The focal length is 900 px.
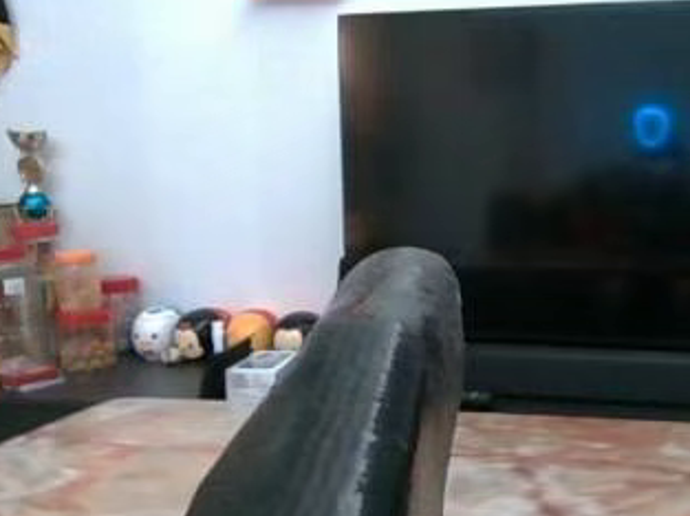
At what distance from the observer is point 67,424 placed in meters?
0.891

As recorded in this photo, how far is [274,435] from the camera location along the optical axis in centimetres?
6.4

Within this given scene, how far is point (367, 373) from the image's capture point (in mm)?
67

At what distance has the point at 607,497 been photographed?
59.6 cm

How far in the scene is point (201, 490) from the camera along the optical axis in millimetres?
65

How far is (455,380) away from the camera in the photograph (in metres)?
0.086

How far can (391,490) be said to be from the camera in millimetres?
59

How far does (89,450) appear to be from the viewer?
79.4cm

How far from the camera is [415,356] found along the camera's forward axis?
0.071 m
